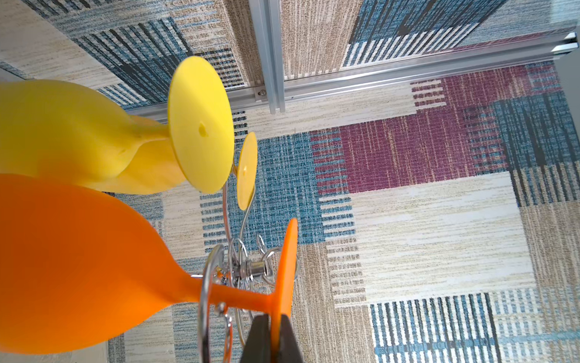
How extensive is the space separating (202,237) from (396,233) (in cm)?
39.4

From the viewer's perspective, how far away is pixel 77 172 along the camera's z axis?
0.145 metres

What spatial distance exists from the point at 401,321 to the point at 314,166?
322 millimetres

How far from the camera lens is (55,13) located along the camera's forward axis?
282mm

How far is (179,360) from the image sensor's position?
1.591ft

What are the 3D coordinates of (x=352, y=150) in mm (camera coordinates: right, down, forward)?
(125, -59, 522)

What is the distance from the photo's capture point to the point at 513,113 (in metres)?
0.520

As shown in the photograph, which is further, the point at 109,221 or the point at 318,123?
the point at 318,123

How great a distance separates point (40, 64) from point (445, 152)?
705 mm

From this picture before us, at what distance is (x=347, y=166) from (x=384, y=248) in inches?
6.58

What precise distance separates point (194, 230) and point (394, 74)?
20.00 inches

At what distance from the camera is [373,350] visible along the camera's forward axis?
47.5cm

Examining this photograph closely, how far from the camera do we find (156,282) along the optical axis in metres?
0.110

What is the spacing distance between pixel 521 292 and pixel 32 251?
2.191ft

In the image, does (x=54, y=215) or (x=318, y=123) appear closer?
(x=54, y=215)

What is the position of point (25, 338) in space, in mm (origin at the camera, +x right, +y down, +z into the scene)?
(-109, 61, 93)

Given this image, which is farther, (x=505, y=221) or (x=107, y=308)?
(x=505, y=221)

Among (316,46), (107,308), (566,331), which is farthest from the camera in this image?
(566,331)

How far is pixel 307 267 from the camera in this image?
1.629ft

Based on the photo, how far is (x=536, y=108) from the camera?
521 mm

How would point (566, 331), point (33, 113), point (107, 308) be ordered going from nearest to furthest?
point (107, 308)
point (33, 113)
point (566, 331)

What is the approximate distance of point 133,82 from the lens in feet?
1.413

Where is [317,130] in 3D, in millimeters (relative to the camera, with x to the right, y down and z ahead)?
(56, -100, 530)
